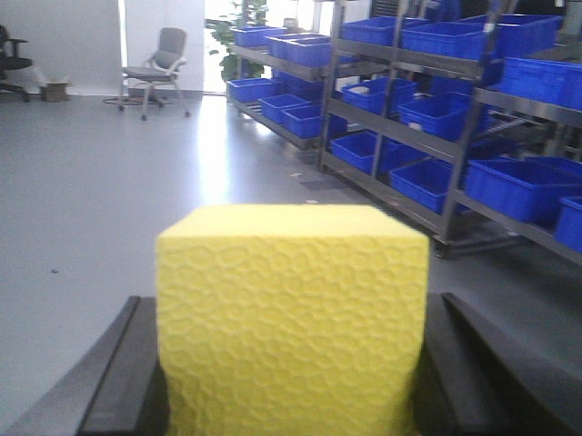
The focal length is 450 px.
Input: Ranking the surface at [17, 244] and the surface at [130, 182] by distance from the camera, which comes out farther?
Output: That would be the surface at [130, 182].
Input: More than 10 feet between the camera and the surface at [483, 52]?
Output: No.
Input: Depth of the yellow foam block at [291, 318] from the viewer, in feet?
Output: Its depth is about 0.3 feet.
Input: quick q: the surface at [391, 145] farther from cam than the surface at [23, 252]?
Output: Yes.
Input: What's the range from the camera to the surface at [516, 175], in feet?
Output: Its depth is about 7.6 feet.
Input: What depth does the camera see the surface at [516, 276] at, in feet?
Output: Somewhere near 7.6 feet.
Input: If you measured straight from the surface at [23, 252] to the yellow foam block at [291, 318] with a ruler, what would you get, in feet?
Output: Around 7.6 feet, point to point.
